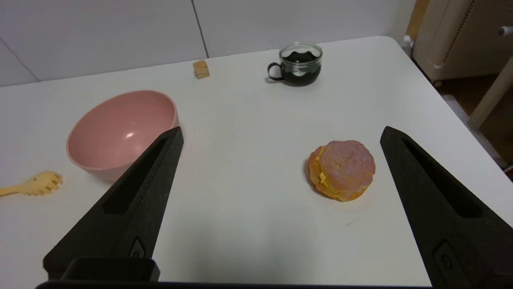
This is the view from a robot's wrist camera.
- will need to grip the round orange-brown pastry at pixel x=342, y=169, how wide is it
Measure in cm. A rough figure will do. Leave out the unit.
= 8
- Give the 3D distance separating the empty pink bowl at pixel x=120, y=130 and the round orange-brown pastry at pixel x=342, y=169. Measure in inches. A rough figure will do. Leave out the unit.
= 13
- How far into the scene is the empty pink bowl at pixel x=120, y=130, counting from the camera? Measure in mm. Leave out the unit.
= 415
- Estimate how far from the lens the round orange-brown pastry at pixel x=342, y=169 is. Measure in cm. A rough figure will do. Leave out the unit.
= 29
